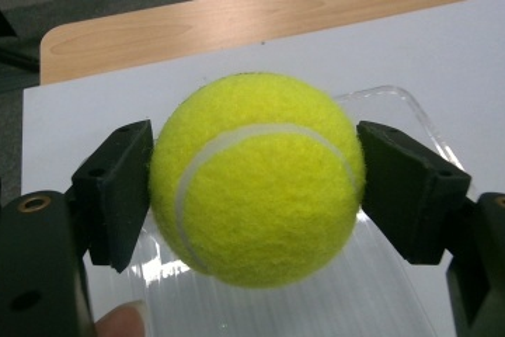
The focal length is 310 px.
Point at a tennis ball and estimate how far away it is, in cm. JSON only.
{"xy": [257, 164], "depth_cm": 7.9}
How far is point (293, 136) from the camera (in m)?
0.08
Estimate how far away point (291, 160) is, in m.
0.08
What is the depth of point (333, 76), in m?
0.25
